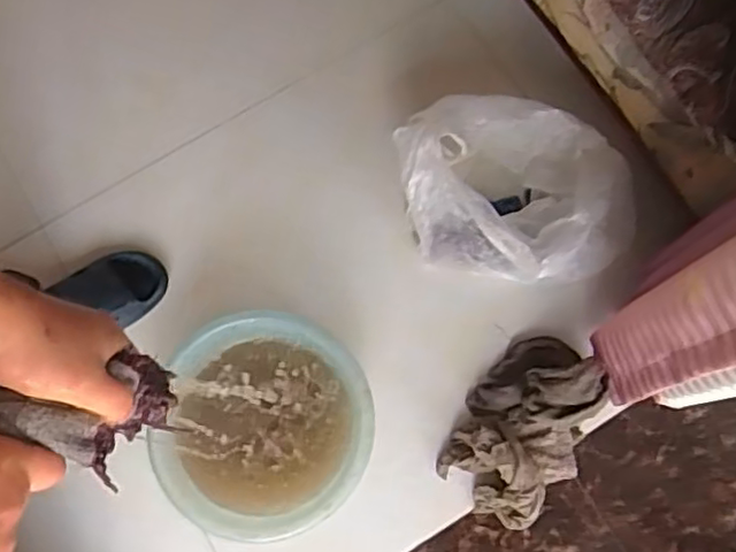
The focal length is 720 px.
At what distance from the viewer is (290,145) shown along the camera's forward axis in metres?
1.227

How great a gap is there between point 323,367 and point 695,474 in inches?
22.57

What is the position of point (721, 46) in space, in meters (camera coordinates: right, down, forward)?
(0.392, -0.254, 0.794)

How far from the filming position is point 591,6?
103.7 cm

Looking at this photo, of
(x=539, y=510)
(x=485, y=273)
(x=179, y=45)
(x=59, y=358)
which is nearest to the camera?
(x=59, y=358)

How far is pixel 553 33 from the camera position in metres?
1.164

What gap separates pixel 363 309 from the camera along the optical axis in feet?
3.681

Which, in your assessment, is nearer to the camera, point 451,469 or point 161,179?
point 451,469

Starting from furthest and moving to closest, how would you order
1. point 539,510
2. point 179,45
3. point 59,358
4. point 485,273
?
point 179,45 > point 485,273 > point 539,510 > point 59,358

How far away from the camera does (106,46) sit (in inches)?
65.23

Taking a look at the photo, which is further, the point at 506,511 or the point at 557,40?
the point at 557,40

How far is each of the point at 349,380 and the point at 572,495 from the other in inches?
14.60

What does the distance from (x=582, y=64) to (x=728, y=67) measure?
344 millimetres

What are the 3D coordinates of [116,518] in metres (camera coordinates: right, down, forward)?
(-0.374, 0.360, 1.065)

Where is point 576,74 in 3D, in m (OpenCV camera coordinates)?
(0.338, -0.327, 1.160)

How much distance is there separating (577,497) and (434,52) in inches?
31.10

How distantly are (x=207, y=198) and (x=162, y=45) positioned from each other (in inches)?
25.04

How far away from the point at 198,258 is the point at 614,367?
0.651 m

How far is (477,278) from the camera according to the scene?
1.117 m

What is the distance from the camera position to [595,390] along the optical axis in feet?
3.384

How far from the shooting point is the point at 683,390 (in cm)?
96.0

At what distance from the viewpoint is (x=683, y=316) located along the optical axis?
2.526 feet

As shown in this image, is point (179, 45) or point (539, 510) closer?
point (539, 510)
